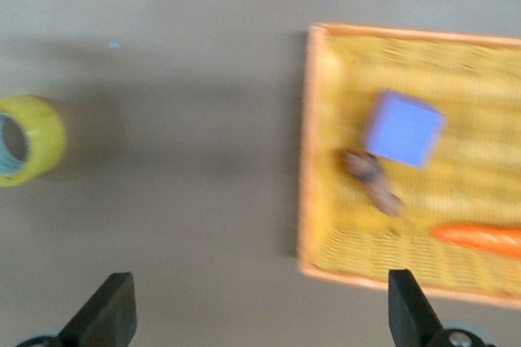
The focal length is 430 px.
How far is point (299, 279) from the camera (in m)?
0.562
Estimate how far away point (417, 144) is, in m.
0.452
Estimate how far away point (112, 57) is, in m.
0.544
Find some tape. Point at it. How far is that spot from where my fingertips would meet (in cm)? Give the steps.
Where the fingertips would meet: pixel (262, 277), depth: about 16.4 cm
Tape: pixel (45, 136), depth: about 53.4 cm
Forward = object depth - fingertip depth = 53.4 - 16.4 = 37.0 cm
Right of the fingertips: about -29.6 cm
Down from the fingertips: about -3.9 cm
Total distance = sqrt(forward^2 + right^2 + down^2) = sqrt(37.0^2 + (-29.6)^2 + (-3.9)^2) = 47.5 cm
